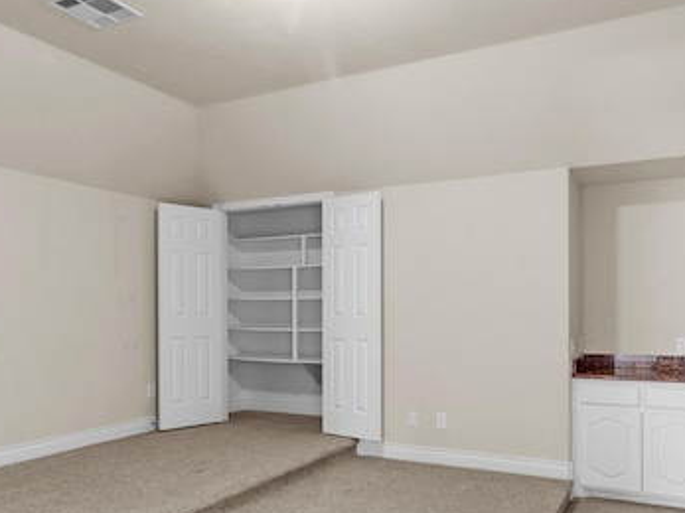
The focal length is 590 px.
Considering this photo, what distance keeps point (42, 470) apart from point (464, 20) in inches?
157

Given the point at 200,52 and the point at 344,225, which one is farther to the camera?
the point at 344,225

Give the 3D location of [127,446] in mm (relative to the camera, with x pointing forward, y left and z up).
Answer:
(4712, 1708, -1539)

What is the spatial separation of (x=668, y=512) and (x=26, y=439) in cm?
460

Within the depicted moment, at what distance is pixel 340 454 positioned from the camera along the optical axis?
4672mm

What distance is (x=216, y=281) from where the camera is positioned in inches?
226

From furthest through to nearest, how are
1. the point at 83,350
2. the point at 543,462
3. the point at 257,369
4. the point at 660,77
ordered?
the point at 257,369 > the point at 83,350 > the point at 543,462 > the point at 660,77

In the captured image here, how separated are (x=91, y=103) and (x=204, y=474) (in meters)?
2.70

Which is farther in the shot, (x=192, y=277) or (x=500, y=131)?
(x=192, y=277)

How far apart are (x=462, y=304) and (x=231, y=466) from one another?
2.07 meters

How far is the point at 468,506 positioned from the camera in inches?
138

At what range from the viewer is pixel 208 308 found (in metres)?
5.66

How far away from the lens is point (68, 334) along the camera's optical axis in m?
4.77

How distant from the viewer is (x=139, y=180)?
525cm

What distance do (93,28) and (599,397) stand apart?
4.02 m

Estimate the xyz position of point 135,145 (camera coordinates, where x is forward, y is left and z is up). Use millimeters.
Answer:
(4925, 1629, 862)

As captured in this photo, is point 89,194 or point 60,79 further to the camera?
point 89,194

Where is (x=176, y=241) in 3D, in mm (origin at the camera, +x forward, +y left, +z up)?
(5485, 1481, 109)

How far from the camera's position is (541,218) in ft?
13.8

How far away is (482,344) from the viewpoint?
4377mm

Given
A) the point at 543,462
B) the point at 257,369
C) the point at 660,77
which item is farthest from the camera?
the point at 257,369

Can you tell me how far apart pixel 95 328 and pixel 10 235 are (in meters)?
0.97

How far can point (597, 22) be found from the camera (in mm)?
3373
